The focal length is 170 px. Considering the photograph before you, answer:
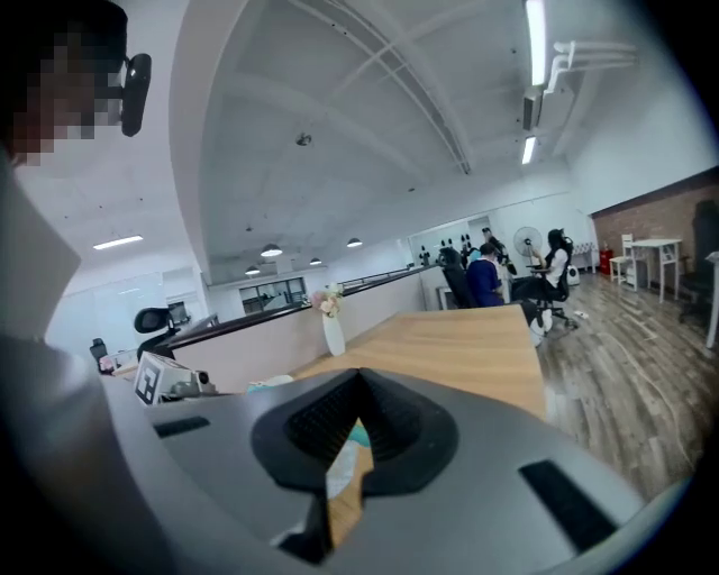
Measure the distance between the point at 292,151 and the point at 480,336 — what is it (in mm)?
3709

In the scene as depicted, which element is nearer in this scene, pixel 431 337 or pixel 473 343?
pixel 473 343

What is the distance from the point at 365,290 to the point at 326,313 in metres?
0.394

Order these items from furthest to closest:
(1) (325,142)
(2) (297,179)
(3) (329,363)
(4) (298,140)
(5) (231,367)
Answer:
(2) (297,179), (1) (325,142), (4) (298,140), (3) (329,363), (5) (231,367)

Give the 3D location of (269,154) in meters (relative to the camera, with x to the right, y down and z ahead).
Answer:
(-1.636, -2.339, 2.420)

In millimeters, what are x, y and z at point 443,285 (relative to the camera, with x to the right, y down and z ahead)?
(1046, 34, 1983)

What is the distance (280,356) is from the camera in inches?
24.69

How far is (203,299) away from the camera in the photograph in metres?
3.543

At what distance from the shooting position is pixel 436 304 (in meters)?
1.871

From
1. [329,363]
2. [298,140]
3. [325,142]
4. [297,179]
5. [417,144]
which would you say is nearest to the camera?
[329,363]

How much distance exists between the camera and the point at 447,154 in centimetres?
328.6

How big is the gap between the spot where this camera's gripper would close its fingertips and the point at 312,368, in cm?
64.6

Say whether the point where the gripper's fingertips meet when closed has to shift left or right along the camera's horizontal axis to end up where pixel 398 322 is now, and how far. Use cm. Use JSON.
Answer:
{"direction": "right", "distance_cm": 24.3}

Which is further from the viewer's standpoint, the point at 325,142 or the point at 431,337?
the point at 325,142

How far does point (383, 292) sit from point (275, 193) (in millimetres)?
4120

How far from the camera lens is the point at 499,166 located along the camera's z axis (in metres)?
3.318

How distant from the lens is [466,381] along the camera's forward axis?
36.4cm

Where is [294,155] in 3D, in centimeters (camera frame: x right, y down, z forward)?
(-122.6, -243.4, 266.6)

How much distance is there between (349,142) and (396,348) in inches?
139.77

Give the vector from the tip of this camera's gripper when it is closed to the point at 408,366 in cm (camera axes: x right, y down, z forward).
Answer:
(17.1, 22.7, 41.3)

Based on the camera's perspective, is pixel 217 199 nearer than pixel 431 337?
No

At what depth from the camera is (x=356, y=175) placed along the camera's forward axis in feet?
12.659

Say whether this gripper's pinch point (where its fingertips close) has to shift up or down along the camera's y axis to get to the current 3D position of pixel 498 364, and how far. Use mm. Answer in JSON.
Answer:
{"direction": "down", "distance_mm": 178}

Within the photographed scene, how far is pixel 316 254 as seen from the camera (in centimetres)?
571.7

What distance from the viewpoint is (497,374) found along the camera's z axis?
0.339 metres

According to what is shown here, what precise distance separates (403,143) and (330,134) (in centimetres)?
154.3

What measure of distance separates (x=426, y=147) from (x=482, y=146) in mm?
1429
